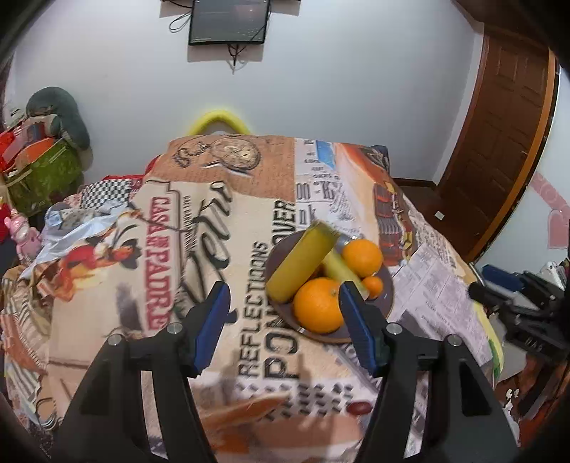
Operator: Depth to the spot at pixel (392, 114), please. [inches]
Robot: 52.7in.
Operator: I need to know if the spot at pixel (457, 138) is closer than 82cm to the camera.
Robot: No.
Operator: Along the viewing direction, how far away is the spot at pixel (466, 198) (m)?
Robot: 1.507m.
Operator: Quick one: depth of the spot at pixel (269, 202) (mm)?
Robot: 432mm.
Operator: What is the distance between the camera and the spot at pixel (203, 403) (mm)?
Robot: 160mm.
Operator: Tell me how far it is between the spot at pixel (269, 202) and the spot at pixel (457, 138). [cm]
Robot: 215.5cm.
